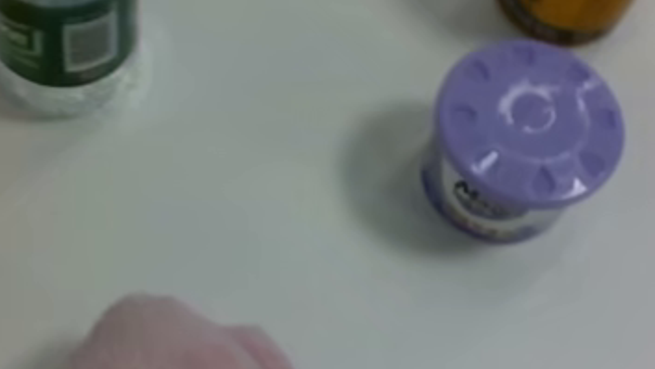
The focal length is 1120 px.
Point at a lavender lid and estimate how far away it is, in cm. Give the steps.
Location: (527, 121)
Edges: (445, 82), (614, 167)
Size in the image = √((614 − 445)² + (167 − 82)²) = 189 px
Physical size ≈ 7.3 cm
Distance from the camera = focal length × physical size / size in the image = 1120 × 7.3 / 189 = 43.3 cm
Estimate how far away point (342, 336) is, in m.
0.42
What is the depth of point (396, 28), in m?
0.52
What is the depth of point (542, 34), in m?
0.52
